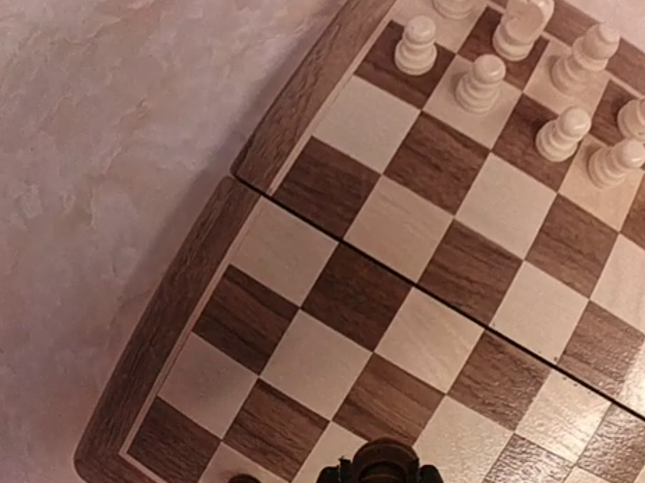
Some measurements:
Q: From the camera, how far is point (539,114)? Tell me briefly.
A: 176 mm or so.
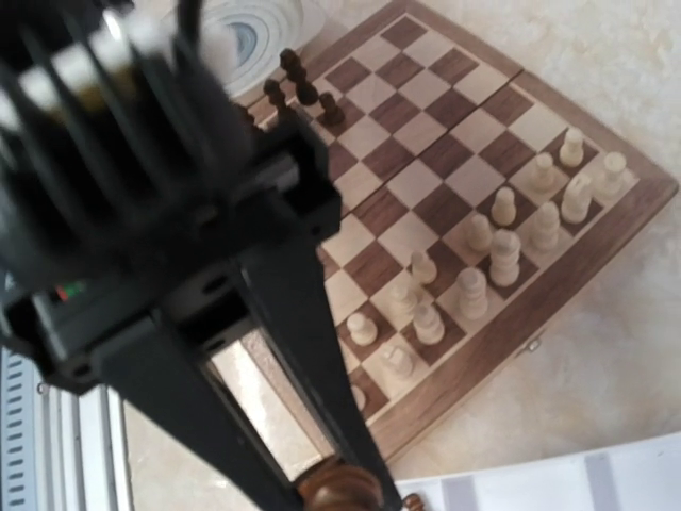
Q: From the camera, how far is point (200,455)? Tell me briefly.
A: 126 mm or so.
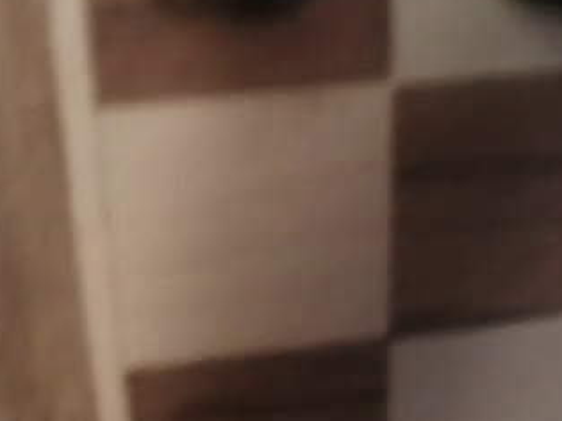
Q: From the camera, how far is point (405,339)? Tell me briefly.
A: 105 mm or so.
